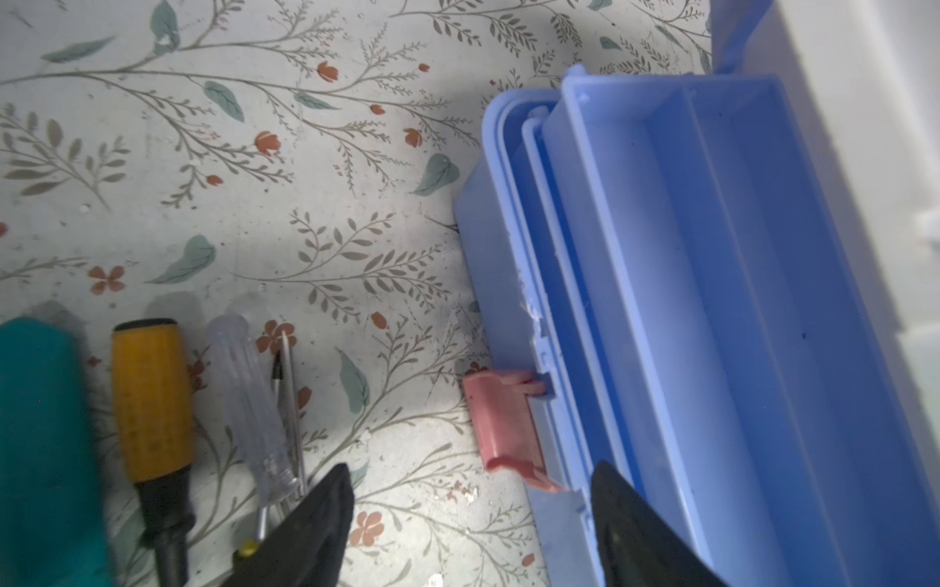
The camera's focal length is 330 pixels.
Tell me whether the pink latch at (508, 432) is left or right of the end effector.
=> right
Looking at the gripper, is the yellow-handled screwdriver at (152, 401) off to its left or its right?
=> left
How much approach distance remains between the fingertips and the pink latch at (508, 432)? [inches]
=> roughly 2.0 in
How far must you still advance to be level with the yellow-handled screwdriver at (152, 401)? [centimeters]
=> roughly 3.5 cm
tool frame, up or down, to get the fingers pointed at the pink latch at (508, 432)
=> down
